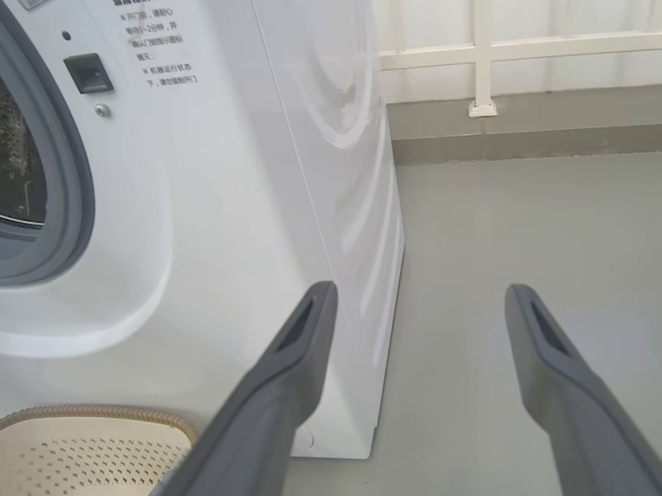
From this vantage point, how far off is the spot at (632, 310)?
573 millimeters.

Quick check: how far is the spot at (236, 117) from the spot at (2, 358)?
407 millimeters.

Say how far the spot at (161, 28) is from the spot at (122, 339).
287 millimeters.

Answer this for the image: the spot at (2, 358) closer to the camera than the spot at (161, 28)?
No.

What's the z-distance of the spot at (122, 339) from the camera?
419 millimeters.

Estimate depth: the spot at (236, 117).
251 millimeters.

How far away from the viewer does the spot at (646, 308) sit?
569 millimeters.

